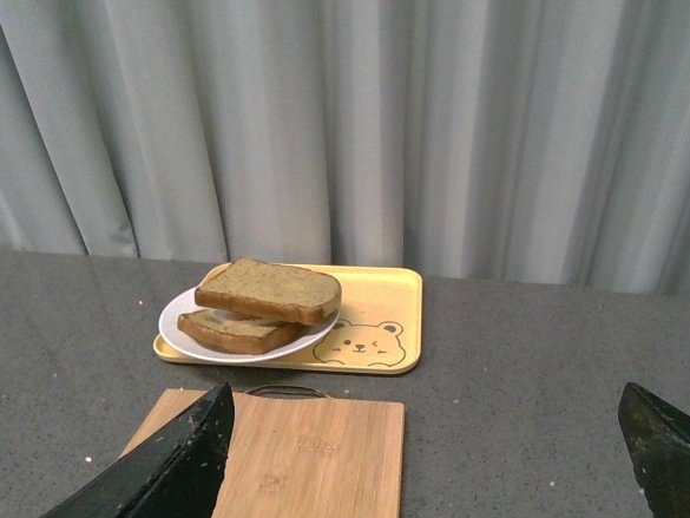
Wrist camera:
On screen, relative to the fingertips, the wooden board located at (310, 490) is lower.
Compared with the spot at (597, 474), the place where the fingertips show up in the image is higher.
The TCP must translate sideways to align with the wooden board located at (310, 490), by 62 mm to the left.
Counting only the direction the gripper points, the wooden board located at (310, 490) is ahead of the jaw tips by 165 mm.
